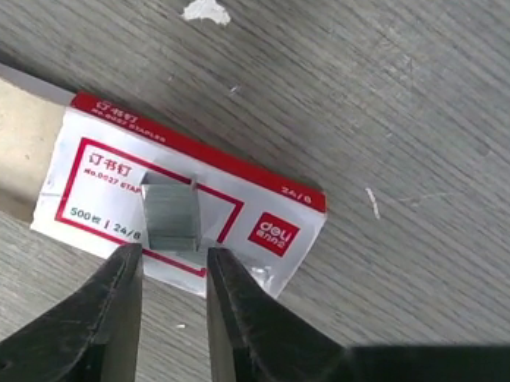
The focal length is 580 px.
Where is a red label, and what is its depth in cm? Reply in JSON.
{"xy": [274, 234], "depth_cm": 14.4}
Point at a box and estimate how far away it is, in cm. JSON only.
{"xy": [31, 150], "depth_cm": 15.3}
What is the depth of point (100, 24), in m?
0.136
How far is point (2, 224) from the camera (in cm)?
16.9
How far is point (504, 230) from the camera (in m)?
0.148
